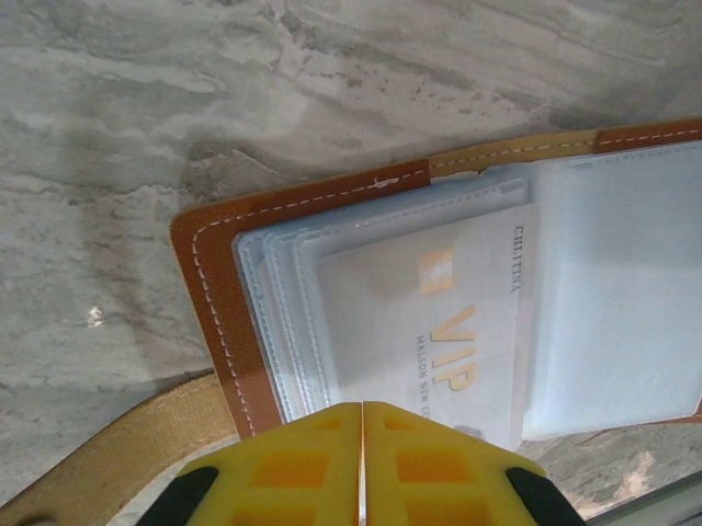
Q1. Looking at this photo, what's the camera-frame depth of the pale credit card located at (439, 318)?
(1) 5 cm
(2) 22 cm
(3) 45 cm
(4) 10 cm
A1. (4)

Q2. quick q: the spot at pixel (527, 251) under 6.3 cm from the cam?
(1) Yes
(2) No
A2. (2)

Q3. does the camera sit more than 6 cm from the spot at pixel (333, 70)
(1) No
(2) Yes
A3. (2)

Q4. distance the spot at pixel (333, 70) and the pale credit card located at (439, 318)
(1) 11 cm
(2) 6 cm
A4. (2)

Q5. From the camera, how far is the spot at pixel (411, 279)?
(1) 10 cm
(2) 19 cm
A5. (1)

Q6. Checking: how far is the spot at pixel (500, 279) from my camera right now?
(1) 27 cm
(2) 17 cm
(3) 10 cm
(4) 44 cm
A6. (3)

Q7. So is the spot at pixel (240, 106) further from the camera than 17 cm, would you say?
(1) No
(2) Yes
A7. (1)

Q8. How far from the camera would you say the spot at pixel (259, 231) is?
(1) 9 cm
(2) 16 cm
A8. (1)

